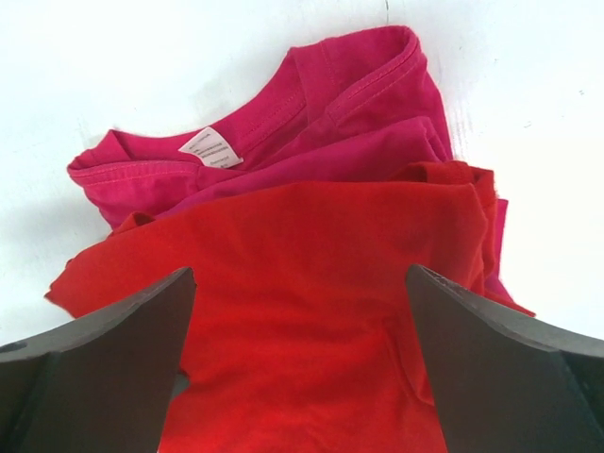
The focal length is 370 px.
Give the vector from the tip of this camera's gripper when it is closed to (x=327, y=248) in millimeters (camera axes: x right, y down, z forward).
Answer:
(13, -9, 31)

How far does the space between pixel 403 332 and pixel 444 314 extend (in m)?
0.086

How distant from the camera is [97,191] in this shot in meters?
0.256

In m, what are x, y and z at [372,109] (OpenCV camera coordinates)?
(0.041, -0.072, 0.215)

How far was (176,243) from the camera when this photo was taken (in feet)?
0.667

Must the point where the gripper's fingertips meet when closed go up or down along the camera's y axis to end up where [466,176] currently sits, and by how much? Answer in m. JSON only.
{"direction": "up", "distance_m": 0.043}

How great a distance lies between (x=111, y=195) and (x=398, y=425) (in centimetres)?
23.5

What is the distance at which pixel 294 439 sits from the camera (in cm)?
22.8

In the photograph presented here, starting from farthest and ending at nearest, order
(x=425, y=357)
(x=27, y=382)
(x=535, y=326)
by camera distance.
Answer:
(x=425, y=357) → (x=535, y=326) → (x=27, y=382)

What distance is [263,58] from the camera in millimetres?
226

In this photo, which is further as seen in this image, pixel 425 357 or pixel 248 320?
pixel 248 320

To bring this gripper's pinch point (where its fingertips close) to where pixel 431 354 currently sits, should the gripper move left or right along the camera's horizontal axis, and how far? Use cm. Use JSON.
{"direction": "right", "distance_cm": 4.5}

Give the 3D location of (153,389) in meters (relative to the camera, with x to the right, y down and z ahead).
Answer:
(-0.045, 0.047, 0.109)

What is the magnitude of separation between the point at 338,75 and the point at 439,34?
0.059m

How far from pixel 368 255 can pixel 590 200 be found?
0.139 metres

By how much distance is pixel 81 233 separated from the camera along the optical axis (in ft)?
0.946

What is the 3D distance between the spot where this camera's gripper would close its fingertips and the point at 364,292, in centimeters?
5.6

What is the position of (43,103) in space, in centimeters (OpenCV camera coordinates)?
(-19.0, -9.4, 26.7)

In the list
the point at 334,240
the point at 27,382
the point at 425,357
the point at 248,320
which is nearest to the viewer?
the point at 27,382

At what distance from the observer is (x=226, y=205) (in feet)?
0.627

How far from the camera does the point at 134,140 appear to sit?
0.258 metres

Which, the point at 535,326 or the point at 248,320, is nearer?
the point at 535,326

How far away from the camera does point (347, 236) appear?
0.572 ft

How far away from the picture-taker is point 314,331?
0.212 m

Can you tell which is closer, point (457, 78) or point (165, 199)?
point (457, 78)

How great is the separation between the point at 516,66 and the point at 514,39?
0.55 inches

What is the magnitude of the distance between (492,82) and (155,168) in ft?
0.703
